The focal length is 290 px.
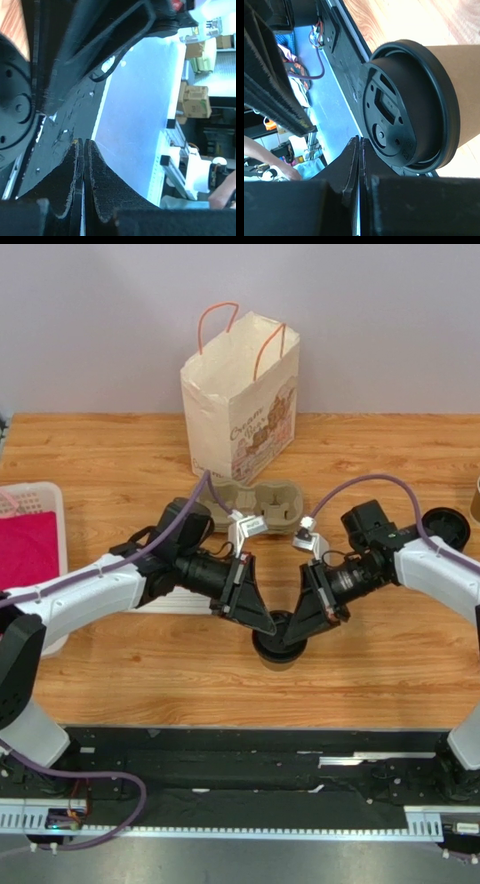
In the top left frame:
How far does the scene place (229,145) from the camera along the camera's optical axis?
14.830 ft

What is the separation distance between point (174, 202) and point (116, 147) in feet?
1.850

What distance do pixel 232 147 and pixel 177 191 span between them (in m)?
3.754

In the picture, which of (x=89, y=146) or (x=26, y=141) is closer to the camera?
(x=89, y=146)

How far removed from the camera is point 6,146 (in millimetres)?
165

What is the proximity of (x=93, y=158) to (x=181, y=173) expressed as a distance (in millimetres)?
870

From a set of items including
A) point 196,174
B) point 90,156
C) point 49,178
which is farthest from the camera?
point 196,174

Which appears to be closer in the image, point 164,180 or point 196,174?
point 164,180

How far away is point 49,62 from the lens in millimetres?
136

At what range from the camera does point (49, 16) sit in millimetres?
121

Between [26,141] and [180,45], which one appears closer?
[26,141]

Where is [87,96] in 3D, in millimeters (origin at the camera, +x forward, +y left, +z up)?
(440, 47, 33)

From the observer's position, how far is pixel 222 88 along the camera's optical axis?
4450 millimetres

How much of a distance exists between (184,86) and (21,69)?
4.049 m

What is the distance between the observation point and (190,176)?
1048mm

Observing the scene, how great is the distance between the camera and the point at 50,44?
0.426 ft

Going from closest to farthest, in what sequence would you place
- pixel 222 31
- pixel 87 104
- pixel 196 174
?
pixel 87 104
pixel 222 31
pixel 196 174

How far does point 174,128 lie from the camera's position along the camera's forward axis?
0.860 meters

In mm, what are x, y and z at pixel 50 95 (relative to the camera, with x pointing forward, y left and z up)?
(151, 35, 12)

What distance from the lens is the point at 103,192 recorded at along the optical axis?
0.271ft

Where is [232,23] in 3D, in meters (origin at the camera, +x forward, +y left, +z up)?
(0.755, -0.280, 0.234)

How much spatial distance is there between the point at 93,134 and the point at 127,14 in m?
0.335

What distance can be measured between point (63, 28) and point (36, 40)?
20 mm
